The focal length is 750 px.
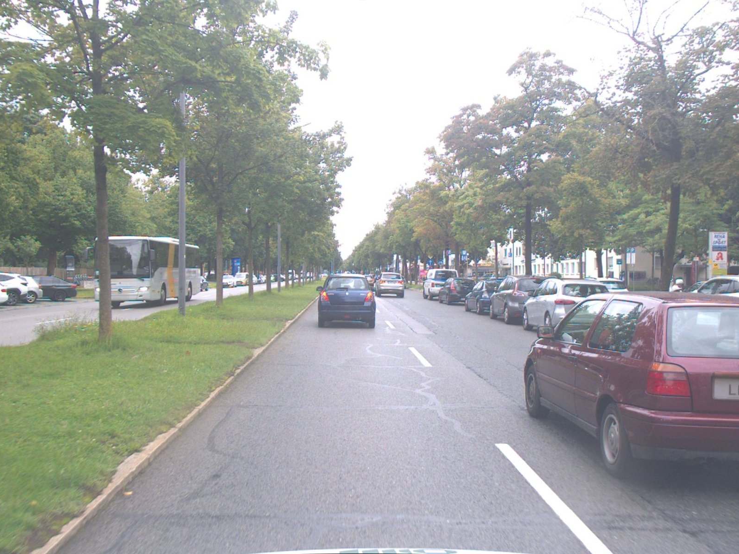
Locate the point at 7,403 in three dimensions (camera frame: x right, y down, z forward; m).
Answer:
(-3.74, 1.24, 7.65)

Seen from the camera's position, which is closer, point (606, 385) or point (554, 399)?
point (606, 385)

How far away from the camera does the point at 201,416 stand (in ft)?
25.7

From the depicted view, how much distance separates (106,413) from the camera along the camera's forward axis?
6.94 meters

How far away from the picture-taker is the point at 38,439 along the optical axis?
5939 mm

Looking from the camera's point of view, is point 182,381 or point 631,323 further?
point 182,381

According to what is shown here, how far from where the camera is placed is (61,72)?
11.1 meters

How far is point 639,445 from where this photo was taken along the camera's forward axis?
5.46 m

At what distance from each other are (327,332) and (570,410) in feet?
42.1

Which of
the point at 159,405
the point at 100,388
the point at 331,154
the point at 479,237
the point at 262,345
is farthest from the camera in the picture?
the point at 479,237

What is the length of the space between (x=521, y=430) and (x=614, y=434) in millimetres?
1606

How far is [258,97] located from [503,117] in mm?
21876

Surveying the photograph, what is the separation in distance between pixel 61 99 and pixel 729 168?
1408 cm

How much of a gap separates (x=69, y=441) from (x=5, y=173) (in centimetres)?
4010

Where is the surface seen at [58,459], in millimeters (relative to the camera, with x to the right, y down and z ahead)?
(-2192, 1228, 5239)

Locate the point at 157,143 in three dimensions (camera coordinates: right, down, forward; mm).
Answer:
(-3106, -1856, 10847)

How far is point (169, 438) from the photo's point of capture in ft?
21.6

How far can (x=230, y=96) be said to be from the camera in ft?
47.1

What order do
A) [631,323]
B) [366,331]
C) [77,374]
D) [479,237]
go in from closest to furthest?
[631,323] → [77,374] → [366,331] → [479,237]

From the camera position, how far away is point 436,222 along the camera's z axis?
2408 inches

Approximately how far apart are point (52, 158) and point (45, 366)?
4930cm

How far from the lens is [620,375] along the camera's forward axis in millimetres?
5886
